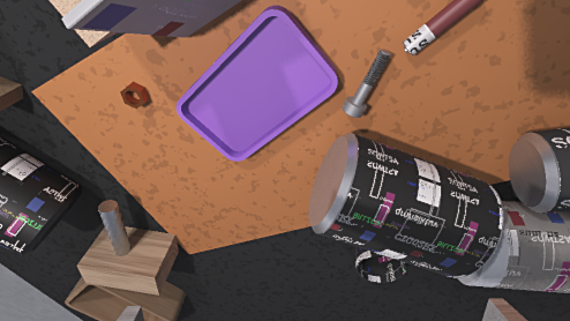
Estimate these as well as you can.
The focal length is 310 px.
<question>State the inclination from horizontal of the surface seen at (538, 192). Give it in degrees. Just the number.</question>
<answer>89</answer>
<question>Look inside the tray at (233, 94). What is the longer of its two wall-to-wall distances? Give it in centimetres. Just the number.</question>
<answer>9.9</answer>
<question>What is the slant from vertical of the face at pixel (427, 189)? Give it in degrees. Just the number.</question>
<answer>29</answer>
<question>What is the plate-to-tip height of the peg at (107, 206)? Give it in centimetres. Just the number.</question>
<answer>6.3</answer>
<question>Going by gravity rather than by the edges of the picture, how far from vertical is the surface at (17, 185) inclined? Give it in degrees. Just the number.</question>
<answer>14</answer>
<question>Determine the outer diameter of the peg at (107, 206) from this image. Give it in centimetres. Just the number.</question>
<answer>1.6</answer>
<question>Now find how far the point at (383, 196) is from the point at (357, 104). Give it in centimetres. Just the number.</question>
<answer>6.5</answer>
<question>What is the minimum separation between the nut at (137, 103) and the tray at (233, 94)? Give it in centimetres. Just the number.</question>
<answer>2.6</answer>
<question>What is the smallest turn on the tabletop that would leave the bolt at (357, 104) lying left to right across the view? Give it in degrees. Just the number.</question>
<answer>70</answer>
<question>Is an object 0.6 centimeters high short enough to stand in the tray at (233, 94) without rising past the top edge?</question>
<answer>yes</answer>
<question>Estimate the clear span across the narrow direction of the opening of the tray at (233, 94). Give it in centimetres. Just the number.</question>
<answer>5.9</answer>
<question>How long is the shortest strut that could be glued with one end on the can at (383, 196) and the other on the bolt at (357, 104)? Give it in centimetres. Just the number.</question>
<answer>1.0</answer>
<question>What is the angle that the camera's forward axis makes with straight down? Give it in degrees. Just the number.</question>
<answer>37</answer>
